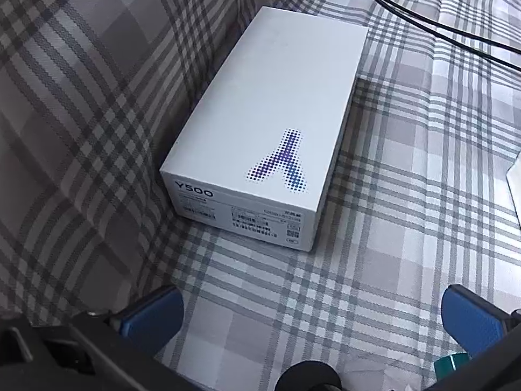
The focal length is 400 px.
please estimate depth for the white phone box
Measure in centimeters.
approx. 23.7 cm
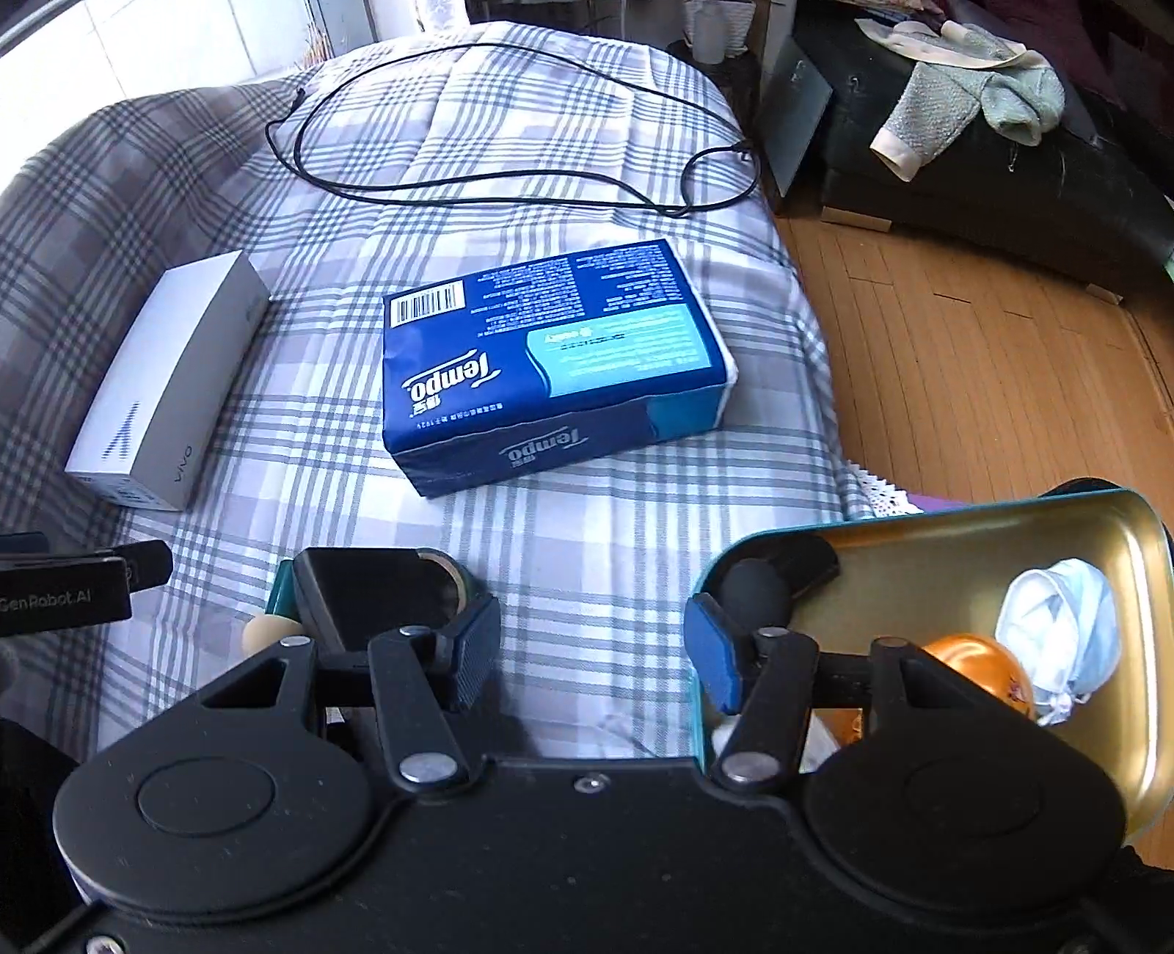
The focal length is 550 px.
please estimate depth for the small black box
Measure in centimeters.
approx. 19.2 cm
